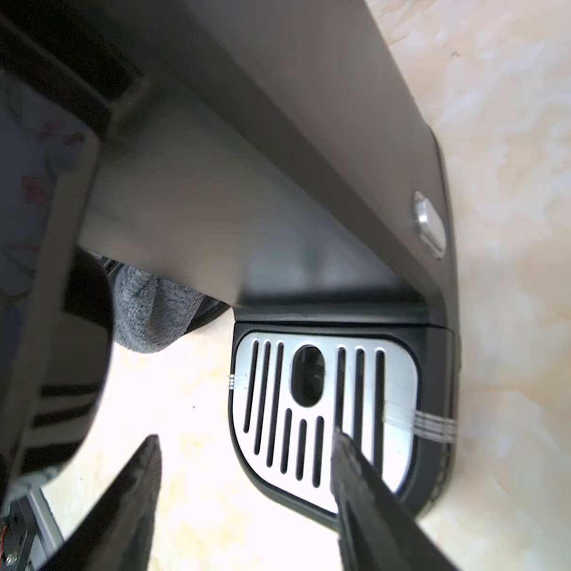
The distance separating the drip tray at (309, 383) from the fingertips is 0.081 m.
